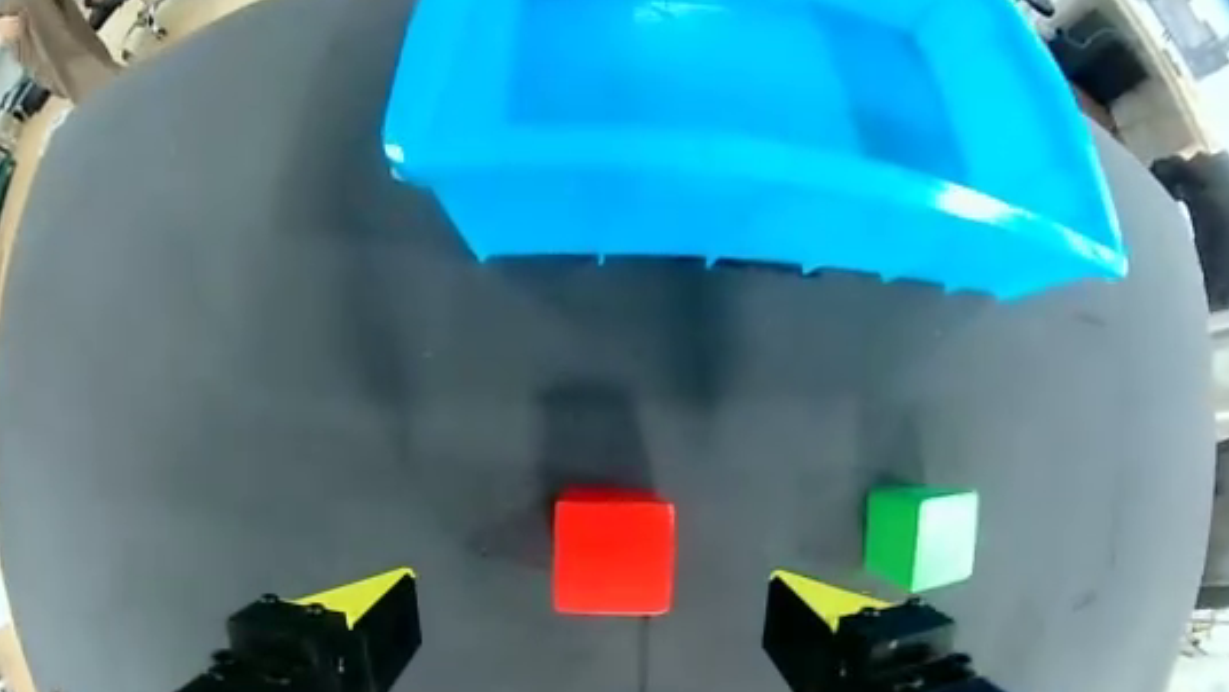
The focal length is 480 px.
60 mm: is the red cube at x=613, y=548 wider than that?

no

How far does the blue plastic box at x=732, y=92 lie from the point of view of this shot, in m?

0.148 m

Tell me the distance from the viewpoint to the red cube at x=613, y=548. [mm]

113 mm

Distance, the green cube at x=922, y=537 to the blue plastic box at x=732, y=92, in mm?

167 mm

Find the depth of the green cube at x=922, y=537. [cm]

11.5 cm

